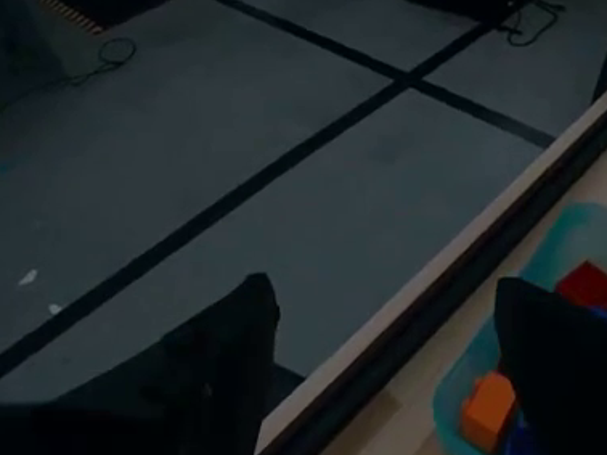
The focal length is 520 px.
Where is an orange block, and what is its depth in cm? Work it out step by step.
Location: (488, 407)
Edges: (466, 400), (506, 419)
Size in the image = √((506 - 466)² + (419 - 400)²) = 44 px
Actual size ≈ 2.3 cm
Distance = focal length × actual size / size in the image = 520 × 2.3 / 44 = 27.2 cm
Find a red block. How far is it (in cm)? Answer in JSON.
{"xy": [588, 286], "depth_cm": 34.0}
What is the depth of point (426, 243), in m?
1.491
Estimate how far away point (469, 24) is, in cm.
232.4
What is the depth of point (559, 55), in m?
2.089
